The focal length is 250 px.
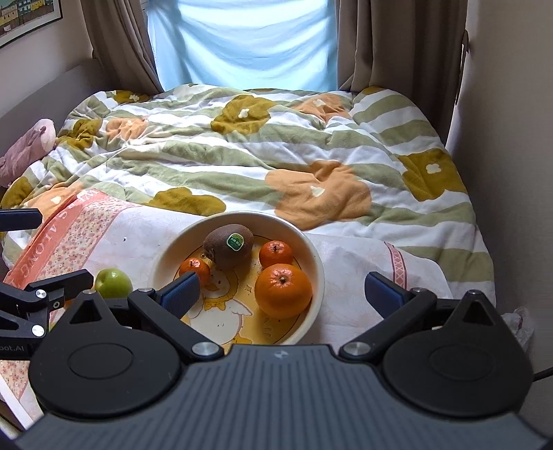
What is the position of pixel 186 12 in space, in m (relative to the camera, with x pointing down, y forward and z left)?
(-1.176, 1.098, 0.547)

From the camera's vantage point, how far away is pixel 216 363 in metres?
0.051

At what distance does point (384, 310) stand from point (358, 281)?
194 millimetres

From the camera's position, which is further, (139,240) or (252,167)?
(252,167)

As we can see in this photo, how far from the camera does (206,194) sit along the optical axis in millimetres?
678

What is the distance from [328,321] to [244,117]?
81.6 centimetres

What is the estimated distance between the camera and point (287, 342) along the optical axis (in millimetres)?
216

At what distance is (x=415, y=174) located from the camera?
680 millimetres

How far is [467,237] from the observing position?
1.519ft

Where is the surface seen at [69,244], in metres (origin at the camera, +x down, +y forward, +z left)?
(0.058, 0.349, 0.378)

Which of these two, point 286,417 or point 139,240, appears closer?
point 286,417

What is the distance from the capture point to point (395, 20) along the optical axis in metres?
0.749

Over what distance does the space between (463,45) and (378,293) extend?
1277 mm

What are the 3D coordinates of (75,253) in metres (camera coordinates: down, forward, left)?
(0.071, 0.336, 0.350)

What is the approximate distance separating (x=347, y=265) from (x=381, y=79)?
954 millimetres

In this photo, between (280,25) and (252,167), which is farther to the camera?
(280,25)

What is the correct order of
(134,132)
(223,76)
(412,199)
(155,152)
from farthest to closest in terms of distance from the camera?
(223,76) > (134,132) > (155,152) > (412,199)

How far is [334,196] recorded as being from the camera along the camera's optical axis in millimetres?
630

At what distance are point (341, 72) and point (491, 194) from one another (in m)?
0.859

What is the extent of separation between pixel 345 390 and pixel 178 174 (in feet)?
2.708

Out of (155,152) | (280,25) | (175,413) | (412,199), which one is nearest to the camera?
(175,413)

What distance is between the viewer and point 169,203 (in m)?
0.682

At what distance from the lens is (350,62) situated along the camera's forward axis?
39.49 inches
